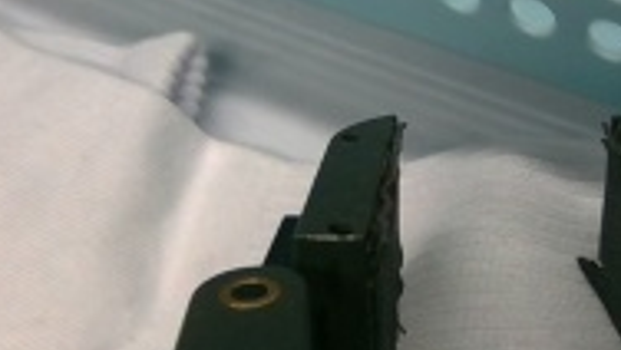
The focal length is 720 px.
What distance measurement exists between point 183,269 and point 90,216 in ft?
0.073

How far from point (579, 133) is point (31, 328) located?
0.107 m

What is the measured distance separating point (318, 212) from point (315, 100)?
0.259 feet

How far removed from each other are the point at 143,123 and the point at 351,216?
0.286ft

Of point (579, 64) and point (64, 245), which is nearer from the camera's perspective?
point (579, 64)

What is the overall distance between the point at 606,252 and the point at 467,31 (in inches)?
2.38

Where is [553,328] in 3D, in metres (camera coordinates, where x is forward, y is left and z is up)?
(0.092, -0.032, -0.020)

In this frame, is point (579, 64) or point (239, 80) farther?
point (239, 80)

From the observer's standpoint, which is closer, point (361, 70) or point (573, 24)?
point (573, 24)

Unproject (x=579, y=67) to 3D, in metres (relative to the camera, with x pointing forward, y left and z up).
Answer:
(0.127, -0.050, 0.020)

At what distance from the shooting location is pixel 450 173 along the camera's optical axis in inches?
4.51

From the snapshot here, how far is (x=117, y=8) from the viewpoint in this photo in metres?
0.183

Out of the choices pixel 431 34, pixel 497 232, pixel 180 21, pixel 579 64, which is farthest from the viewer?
pixel 180 21

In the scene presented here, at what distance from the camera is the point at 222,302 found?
2.78 inches

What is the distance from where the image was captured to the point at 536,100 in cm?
14.0

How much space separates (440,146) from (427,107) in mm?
10

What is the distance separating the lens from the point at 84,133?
0.156 metres

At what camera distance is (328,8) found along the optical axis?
0.161 m

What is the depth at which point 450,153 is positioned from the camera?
0.125m

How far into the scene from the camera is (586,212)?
103mm

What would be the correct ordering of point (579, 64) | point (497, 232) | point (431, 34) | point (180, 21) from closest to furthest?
1. point (497, 232)
2. point (579, 64)
3. point (431, 34)
4. point (180, 21)

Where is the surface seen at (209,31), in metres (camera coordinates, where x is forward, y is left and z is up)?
(0.172, 0.023, 0.034)

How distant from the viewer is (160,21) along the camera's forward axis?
177mm
